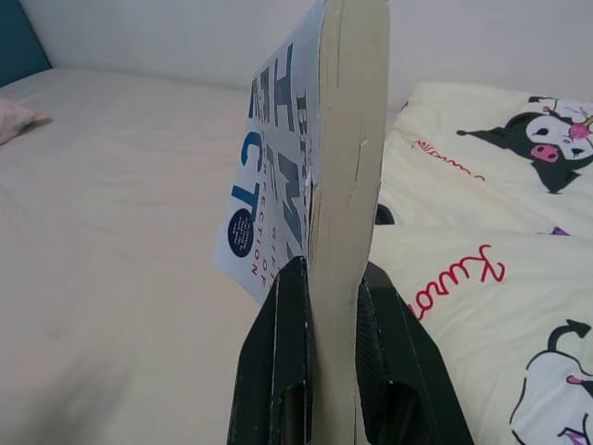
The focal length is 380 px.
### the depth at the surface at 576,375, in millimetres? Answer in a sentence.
The range from the camera to the surface at 576,375 is 316 mm.

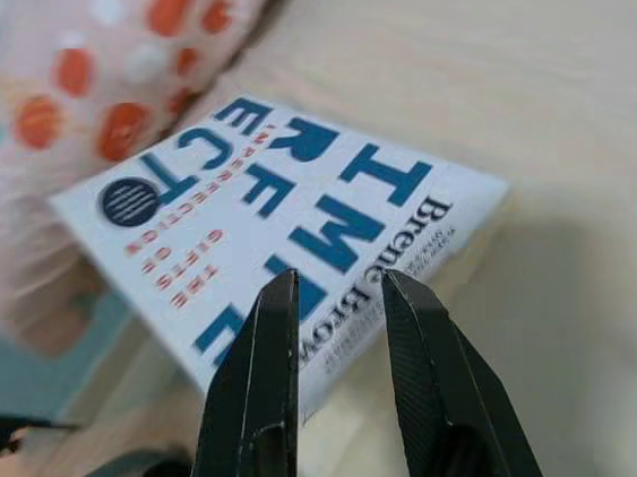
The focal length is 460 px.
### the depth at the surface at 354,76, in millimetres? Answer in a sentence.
The range from the camera to the surface at 354,76 is 273 mm.

